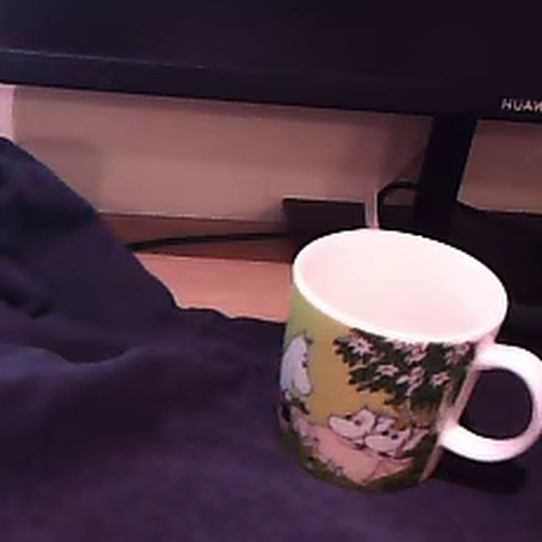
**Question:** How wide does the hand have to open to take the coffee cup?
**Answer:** 9.5 cm

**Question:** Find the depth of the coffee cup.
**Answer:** 38.9 cm

